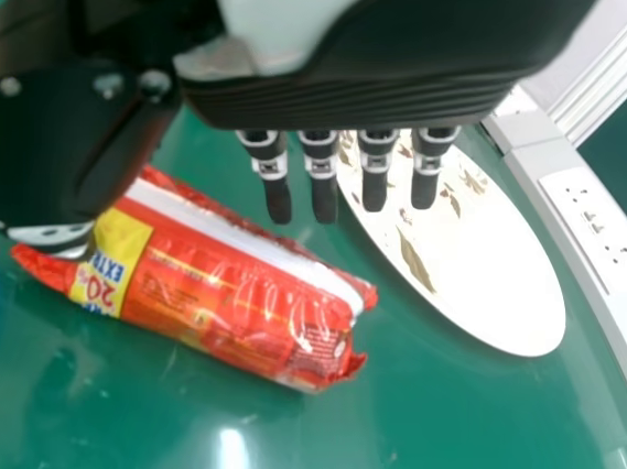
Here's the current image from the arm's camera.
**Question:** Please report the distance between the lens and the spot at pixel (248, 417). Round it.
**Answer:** 16 centimeters

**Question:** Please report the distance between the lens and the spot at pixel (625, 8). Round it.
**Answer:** 56 centimeters

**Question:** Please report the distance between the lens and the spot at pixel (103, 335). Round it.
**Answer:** 15 centimeters

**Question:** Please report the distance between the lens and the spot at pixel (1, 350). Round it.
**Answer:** 13 centimeters

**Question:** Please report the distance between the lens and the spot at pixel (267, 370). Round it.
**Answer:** 16 centimeters

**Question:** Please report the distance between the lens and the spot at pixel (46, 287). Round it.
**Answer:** 15 centimeters

